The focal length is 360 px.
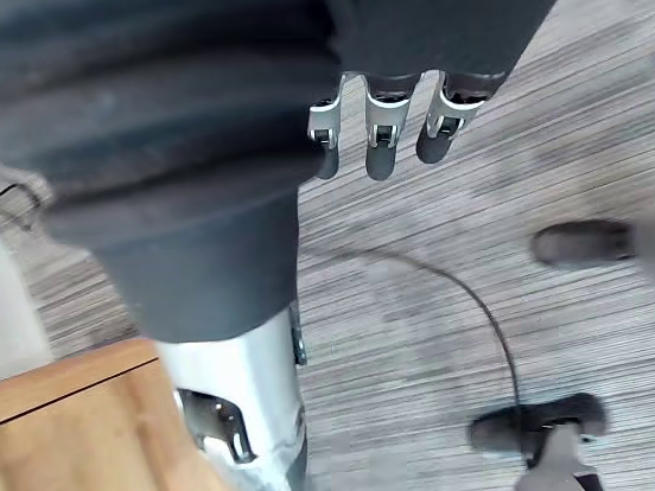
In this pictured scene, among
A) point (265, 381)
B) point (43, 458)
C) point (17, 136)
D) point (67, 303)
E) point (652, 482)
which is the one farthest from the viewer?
point (67, 303)

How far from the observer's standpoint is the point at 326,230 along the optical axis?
26.75 inches

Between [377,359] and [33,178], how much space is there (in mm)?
1082

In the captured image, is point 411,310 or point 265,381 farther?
point 411,310

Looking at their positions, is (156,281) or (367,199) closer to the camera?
(156,281)

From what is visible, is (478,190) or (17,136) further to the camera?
(478,190)

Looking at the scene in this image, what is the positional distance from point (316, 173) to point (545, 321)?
1.983 ft

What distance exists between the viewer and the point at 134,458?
15.37 inches

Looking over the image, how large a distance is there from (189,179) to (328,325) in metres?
0.656

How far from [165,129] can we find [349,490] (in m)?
0.804

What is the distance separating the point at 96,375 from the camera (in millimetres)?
388

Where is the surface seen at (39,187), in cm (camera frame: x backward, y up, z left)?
(-100.8, 16.3, 81.7)

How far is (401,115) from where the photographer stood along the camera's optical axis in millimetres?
146

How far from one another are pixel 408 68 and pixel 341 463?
766 millimetres

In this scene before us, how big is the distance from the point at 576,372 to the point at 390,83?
60.4cm

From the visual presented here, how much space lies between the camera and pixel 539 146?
1.814ft

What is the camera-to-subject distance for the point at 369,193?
646 mm

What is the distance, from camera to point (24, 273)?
875mm

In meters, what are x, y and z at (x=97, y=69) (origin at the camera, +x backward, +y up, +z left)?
(-0.041, 0.020, 0.026)

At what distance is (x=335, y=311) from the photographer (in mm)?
678

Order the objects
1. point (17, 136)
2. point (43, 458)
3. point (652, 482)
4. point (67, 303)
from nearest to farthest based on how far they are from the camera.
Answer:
point (17, 136) < point (43, 458) < point (652, 482) < point (67, 303)

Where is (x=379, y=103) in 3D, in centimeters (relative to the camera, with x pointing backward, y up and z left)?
(-13.6, 5.3, -1.9)

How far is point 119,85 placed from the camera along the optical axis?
0.135 feet
